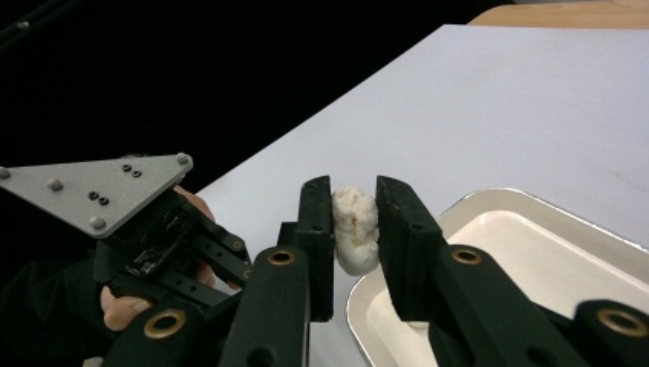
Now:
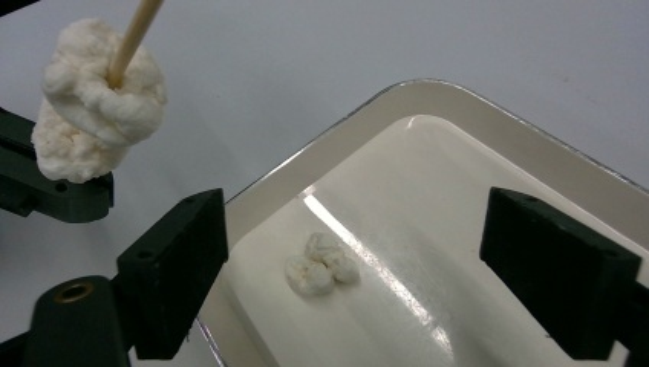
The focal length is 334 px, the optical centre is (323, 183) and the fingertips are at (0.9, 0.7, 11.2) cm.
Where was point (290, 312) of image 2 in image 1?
[406, 338]
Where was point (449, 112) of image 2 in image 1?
[511, 207]
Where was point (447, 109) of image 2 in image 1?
[510, 205]
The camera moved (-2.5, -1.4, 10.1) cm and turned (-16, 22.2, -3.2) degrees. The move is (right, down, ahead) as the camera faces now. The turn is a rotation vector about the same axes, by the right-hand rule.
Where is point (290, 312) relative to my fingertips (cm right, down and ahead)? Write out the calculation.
Match in image 1: (406, 338)
Lens distortion: small
Without the rotation = (406, 338) rotated by (16, -22.2, 3.2) degrees = (267, 233)
Shift in y = 233 − 312 = -79 px
Pixels from centre = 233 − 183 = 50 px
Depth = (focal length × move down − pixels from centre × move ahead) / shift = (334 × (-1.4) − 50 × 10.1) / (-79) = (-467.6 − 505) / (-79) = -972.6 / (-79) = 12.3 cm
Right of the camera = (x − centre x) × depth / focal length = (290 − 323) × 12.3 / 334 = -1.2 cm
Down from the camera = (y − centre y) × depth / focal length = (312 − 183) × 12.3 / 334 = 4.8 cm
Offset = (right, down, depth) − fingertips = (-1.2, 4.8, 12.3) − (0.9, 0.7, 11.2) = (-2.1, 4.1, 1.1) cm
Would the fingertips close on that exact spot? no
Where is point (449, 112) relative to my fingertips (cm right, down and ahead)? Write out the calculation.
Match in image 1: (511, 207)
Lens distortion: small
Without the rotation = (511, 207) rotated by (16, -22.2, 3.2) degrees = (367, 120)
Shift in x = 367 − 449 = -82 px
Pixels from centre = 367 − 323 = 44 px
Depth = (focal length × move right − pixels from centre × move ahead) / shift = (334 × (-2.5) − 44 × 10.1) / (-82) = (-835 − 444.4) / (-82) = -1279.4 / (-82) = 15.6 cm
Right of the camera = (x − centre x) × depth / focal length = (449 − 323) × 15.6 / 334 = 5.9 cm
Down from the camera = (y − centre y) × depth / focal length = (112 − 183) × 15.6 / 334 = -3.3 cm
Offset = (right, down, depth) − fingertips = (5.9, -3.3, 15.6) − (0.9, 0.7, 11.2) = (5.0, -4.0, 4.4) cm
Would the fingertips close on that exact spot? no
